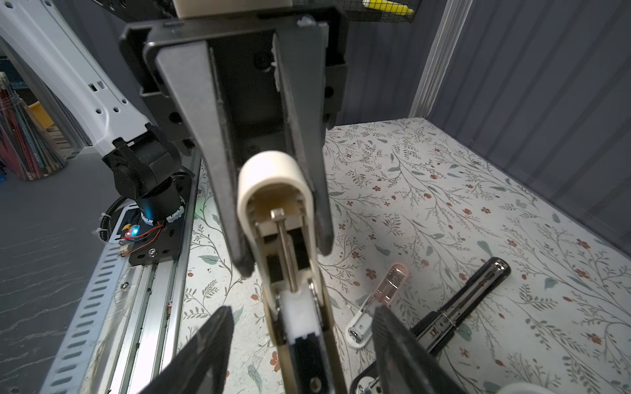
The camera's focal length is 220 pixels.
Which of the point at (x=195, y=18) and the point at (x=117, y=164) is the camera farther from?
the point at (x=117, y=164)

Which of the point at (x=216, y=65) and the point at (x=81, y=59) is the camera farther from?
the point at (x=81, y=59)

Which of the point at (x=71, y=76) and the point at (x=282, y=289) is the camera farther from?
the point at (x=71, y=76)

